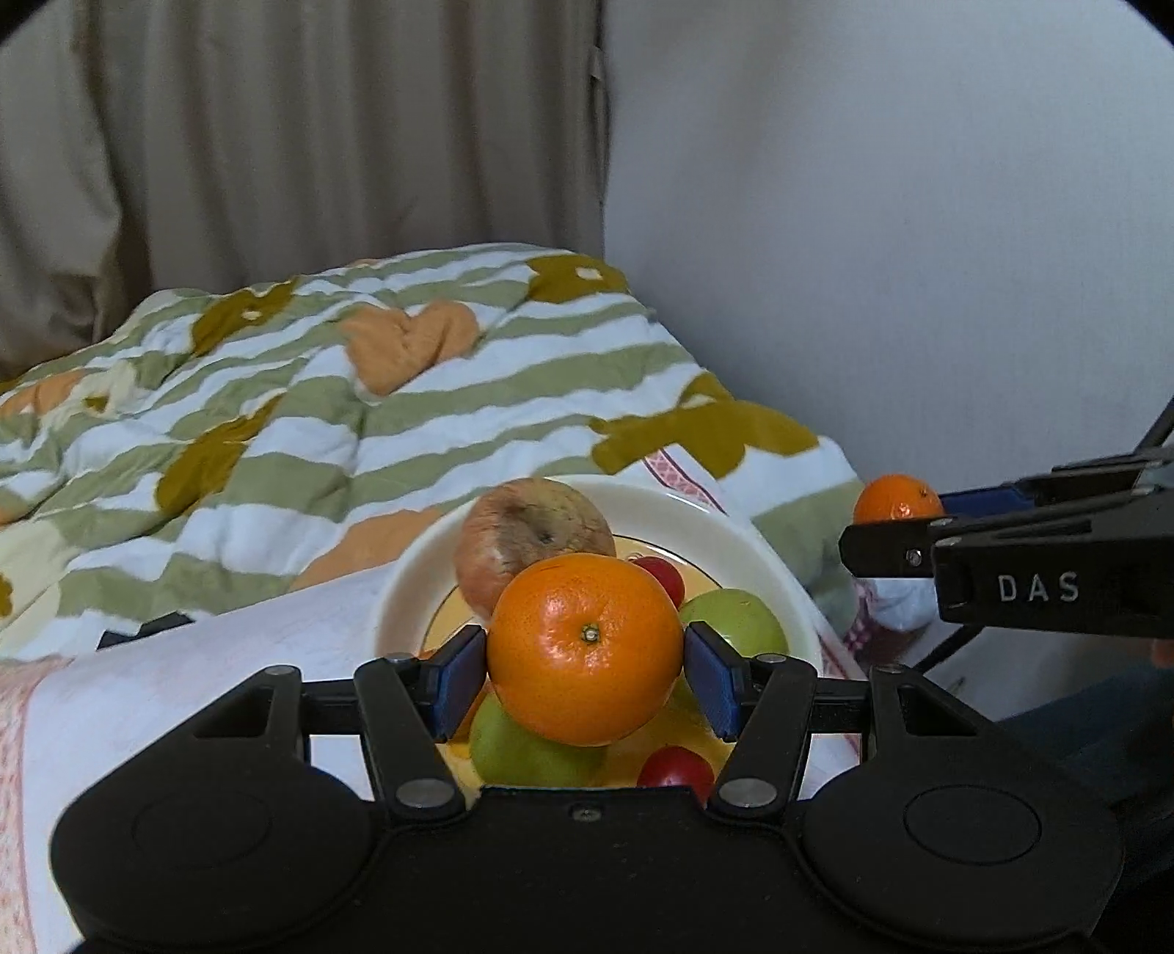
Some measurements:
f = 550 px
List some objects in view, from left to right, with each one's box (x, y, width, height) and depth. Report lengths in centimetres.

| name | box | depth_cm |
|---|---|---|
| striped blanket | [0, 244, 858, 414] | 56.2 |
| white plate | [368, 475, 455, 198] | 27.6 |
| red yellow apple | [454, 477, 162, 145] | 22.5 |
| green apple | [470, 693, 137, 94] | 18.2 |
| red cherry tomato | [630, 556, 55, 52] | 25.7 |
| red cherry tomato | [637, 746, 78, 58] | 19.3 |
| green apple | [679, 589, 110, 69] | 21.4 |

